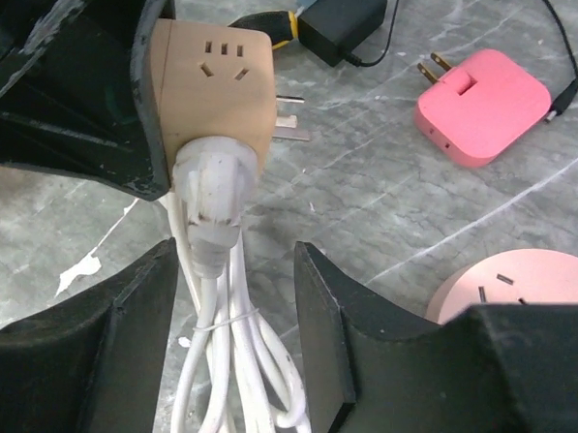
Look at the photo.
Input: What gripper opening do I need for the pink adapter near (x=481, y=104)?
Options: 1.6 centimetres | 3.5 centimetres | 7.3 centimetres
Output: 7.3 centimetres
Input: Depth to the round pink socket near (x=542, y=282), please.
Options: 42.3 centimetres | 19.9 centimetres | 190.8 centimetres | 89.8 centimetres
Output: 19.9 centimetres
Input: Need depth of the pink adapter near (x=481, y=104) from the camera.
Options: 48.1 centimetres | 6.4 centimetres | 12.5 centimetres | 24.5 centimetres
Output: 24.5 centimetres
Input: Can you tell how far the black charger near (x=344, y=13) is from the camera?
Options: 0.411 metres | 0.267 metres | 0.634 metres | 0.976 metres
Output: 0.267 metres
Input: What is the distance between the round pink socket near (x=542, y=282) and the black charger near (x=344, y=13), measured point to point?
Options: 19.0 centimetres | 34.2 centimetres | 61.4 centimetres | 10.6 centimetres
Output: 19.0 centimetres
